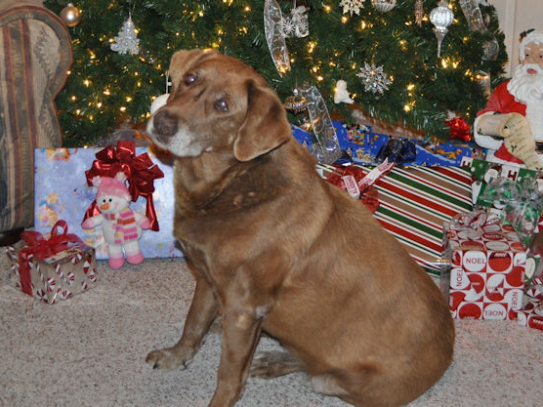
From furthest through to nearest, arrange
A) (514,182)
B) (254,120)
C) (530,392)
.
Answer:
(514,182) → (530,392) → (254,120)

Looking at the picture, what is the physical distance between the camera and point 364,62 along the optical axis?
115 inches

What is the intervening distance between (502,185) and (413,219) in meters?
0.38

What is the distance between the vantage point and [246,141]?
1614mm

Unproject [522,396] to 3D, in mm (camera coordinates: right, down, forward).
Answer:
(763, 587, 1919)

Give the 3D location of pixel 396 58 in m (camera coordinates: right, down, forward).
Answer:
(0.57, -0.66, 2.88)

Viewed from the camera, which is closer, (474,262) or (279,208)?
(279,208)

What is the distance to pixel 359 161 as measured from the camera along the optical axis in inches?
122

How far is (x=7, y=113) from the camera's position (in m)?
2.68

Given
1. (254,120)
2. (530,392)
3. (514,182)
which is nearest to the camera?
(254,120)

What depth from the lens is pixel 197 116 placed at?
1640mm

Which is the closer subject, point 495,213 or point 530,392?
point 530,392

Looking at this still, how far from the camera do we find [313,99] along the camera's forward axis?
283cm

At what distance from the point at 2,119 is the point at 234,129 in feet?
4.73

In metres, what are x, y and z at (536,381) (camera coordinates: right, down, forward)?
(0.84, 0.56, 1.99)

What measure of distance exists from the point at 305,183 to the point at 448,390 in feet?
2.66

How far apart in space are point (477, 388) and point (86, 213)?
1.65m

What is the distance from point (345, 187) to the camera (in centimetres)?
261

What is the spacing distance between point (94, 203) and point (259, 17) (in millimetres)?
1072

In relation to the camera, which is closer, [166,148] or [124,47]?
[166,148]

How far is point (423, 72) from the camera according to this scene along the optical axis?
10.2 feet

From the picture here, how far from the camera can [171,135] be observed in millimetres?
1631

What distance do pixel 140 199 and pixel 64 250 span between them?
1.40ft
